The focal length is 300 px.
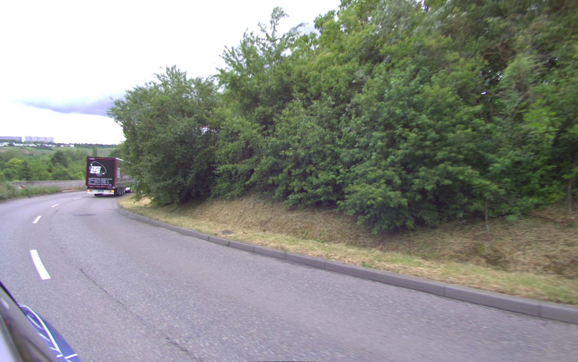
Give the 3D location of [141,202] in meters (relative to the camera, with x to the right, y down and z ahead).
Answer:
(-10.34, 1.56, 21.78)

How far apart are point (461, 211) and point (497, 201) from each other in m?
0.63

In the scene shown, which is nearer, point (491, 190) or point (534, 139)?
point (491, 190)

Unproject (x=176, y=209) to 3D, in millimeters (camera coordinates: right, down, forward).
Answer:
(-5217, 1380, 14510)

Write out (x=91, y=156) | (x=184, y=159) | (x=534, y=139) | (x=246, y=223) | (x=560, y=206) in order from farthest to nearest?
(x=91, y=156), (x=184, y=159), (x=246, y=223), (x=534, y=139), (x=560, y=206)

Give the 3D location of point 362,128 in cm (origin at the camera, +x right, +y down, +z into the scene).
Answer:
(195, -125, 749)

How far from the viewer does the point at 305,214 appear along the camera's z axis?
861cm

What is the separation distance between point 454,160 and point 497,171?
0.82m

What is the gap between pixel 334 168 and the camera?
7715 millimetres

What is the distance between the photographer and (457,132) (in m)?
5.65

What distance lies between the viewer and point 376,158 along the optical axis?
6.53 meters

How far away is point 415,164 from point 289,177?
3.95m

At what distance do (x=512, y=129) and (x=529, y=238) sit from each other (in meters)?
2.05

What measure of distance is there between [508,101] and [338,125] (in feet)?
13.0

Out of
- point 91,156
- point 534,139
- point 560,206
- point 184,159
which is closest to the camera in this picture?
point 560,206

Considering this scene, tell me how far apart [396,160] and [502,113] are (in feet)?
8.66

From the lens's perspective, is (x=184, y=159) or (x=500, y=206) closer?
(x=500, y=206)

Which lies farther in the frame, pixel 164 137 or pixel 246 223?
pixel 164 137

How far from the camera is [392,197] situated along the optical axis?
5792 millimetres

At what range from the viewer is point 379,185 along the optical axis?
6.10m

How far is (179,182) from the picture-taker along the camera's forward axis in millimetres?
12441

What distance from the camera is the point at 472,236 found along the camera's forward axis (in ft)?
18.3

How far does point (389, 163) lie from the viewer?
5.99 m
